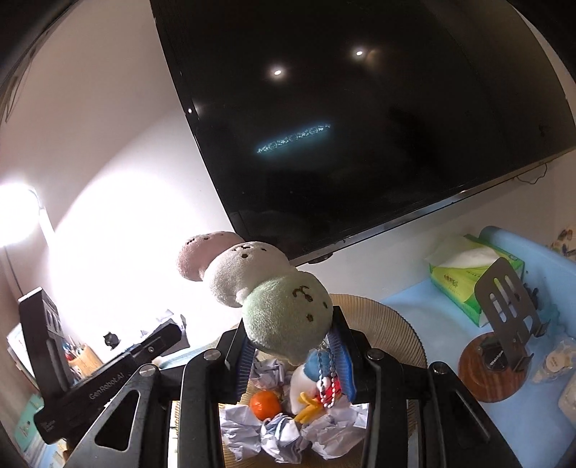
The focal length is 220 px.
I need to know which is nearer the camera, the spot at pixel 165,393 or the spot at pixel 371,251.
The spot at pixel 165,393.

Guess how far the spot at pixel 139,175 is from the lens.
0.342 metres.

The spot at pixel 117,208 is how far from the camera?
0.367 metres.

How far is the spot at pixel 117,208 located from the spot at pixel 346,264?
0.484 metres.

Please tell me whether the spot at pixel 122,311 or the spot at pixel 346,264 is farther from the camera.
The spot at pixel 122,311.

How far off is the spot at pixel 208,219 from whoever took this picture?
0.377 metres.

